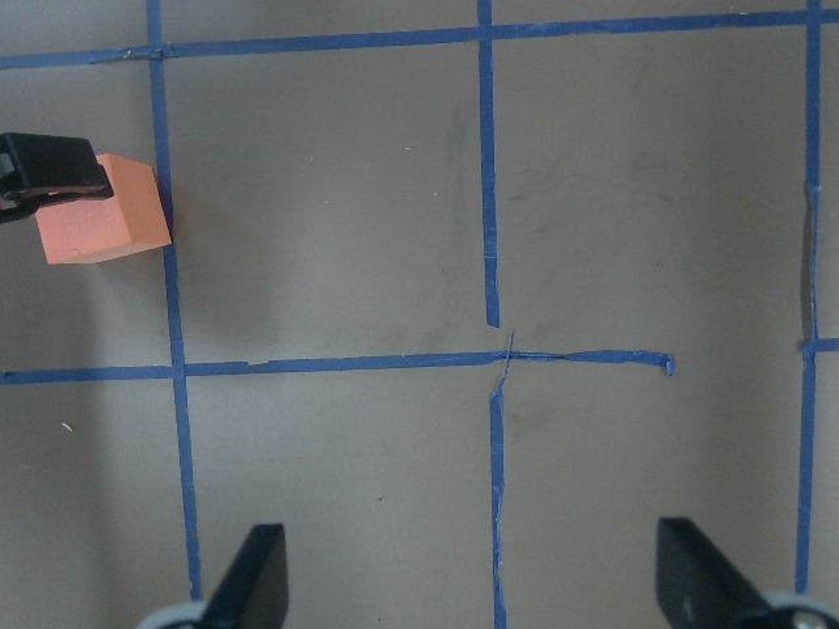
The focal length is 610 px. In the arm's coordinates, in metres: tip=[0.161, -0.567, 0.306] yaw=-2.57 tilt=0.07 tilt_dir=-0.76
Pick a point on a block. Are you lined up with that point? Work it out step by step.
Block: at (88, 229)
Going straight down, the gripper lands at: (448, 377)
Gap right in the image: about -0.235 m
Gap up in the image: about 0.112 m
Image right, in the arm's axes = (cos(yaw), sin(yaw)) = (cos(-2.57), sin(-2.57)) = (-0.841, -0.541)
Image up, in the arm's axes = (-sin(yaw), cos(yaw)) = (0.541, -0.841)
Move = gap right * image right + gap up * image up = -0.235 * (-0.841, -0.541) + 0.112 * (0.541, -0.841) = (0.258, 0.033) m
Target = tip + move = (0.161, -0.567) + (0.258, 0.033) = (0.419, -0.534) m
Length of the move = sqrt(0.258^2 + 0.033^2) = 0.260 m
Lined up (within 0.02 m)? 0.260 >= 0.02, so no
